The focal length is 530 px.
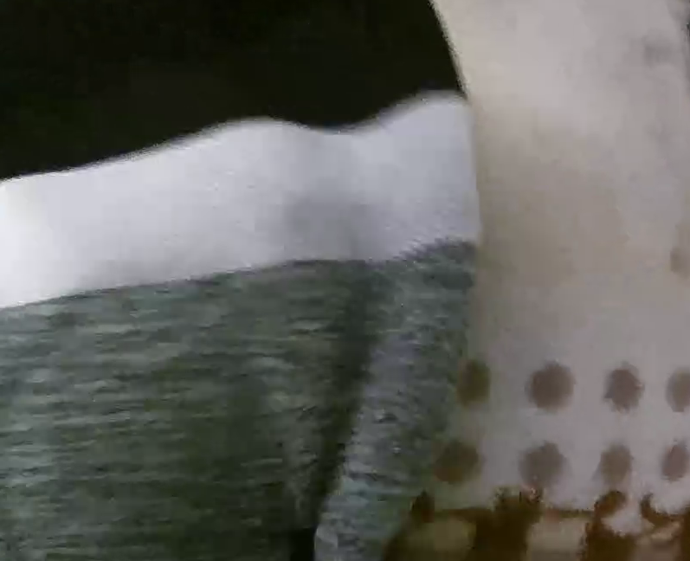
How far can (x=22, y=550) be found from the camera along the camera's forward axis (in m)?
0.097

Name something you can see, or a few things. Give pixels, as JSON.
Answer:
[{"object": "striped knit sweater", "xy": [47, 300]}]

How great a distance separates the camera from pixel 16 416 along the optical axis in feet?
0.335

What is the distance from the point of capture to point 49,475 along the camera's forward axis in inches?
3.99

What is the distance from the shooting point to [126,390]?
107 millimetres

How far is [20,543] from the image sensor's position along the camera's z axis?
9.8 cm

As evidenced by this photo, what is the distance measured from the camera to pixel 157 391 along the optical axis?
10.7 cm

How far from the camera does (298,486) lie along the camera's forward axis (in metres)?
0.108

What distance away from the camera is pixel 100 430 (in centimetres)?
10.5
